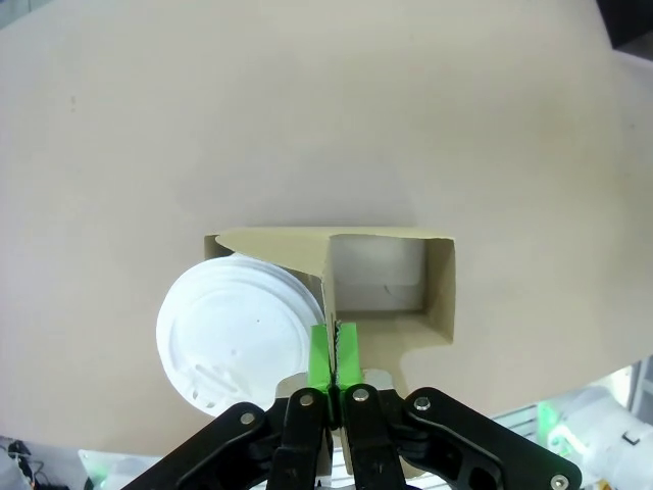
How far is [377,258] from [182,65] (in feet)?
0.94

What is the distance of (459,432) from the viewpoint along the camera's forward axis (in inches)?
3.26

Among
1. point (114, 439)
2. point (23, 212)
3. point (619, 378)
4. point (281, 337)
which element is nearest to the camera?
point (281, 337)

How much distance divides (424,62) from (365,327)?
0.28 meters

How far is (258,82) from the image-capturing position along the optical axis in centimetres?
34.3

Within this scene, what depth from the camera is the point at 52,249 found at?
34.6cm

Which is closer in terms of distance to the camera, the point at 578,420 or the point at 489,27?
the point at 489,27

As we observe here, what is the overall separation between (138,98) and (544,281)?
49.4cm

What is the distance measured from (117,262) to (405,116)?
0.34 m

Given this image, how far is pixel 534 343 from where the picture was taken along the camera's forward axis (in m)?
0.38

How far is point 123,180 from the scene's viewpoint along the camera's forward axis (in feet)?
1.13

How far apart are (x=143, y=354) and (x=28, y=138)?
0.30 m

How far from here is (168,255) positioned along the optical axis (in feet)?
1.16

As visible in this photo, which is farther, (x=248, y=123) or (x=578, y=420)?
(x=578, y=420)

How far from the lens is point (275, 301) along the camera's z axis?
0.583 feet

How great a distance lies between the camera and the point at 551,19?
346mm

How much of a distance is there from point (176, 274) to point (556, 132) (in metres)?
0.45

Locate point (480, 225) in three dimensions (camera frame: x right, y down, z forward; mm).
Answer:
(161, -26, 364)

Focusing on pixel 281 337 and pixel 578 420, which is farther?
pixel 578 420

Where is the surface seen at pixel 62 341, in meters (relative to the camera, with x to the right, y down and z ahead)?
(-0.315, 0.109, 0.355)

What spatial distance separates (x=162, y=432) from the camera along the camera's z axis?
0.37 m

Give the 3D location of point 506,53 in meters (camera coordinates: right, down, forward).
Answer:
(0.208, -0.226, 0.349)

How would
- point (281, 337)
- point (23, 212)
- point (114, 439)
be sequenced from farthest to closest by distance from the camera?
point (114, 439), point (23, 212), point (281, 337)
